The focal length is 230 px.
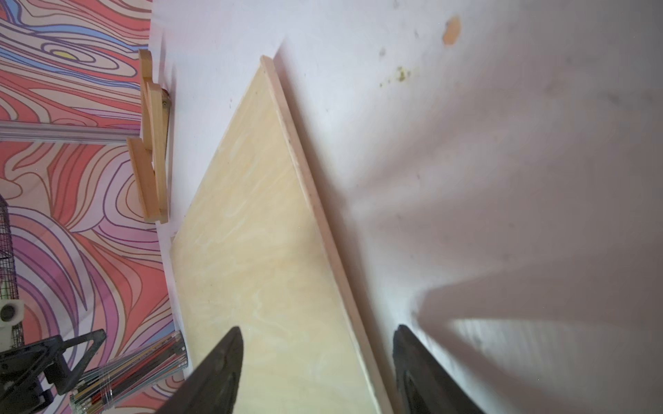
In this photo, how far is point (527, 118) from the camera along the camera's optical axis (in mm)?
68

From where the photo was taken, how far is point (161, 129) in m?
0.362

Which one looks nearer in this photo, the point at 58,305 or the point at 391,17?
the point at 391,17

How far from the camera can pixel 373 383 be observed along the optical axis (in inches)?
4.25

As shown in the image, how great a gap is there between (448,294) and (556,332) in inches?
1.20

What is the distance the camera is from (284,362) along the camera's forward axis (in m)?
0.159

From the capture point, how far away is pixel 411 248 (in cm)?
10.1

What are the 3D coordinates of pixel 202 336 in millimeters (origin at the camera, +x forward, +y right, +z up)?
(345, -175, -179)

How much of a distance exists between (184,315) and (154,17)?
1.648ft

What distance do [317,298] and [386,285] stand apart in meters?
0.039

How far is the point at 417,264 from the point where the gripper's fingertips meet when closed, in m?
0.050

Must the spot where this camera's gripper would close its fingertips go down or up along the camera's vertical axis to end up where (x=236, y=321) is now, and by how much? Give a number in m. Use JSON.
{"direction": "down", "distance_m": 0.052}

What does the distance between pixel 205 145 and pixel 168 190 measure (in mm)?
280

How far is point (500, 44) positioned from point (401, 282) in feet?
0.290

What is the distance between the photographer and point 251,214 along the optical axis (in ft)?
0.558

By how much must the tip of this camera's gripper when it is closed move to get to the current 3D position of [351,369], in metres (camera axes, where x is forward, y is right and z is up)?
(0.020, 0.015, -0.025)

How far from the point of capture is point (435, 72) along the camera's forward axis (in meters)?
0.084

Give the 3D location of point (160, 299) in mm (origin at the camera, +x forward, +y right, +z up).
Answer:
(703, -484, -261)

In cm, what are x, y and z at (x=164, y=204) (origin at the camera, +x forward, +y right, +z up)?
(46.2, -31.0, 0.4)

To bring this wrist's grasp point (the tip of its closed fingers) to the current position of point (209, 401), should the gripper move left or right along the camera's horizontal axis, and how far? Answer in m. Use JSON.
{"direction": "left", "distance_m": 0.033}

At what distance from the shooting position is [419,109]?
9.0 centimetres

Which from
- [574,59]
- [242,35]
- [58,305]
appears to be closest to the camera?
[574,59]

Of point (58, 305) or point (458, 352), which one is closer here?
point (458, 352)

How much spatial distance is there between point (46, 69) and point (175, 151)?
1.274ft

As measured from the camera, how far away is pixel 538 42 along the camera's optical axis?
6.4 centimetres

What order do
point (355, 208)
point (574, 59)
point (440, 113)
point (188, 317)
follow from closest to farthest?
point (574, 59), point (440, 113), point (355, 208), point (188, 317)

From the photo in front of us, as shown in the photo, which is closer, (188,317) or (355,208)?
(355,208)
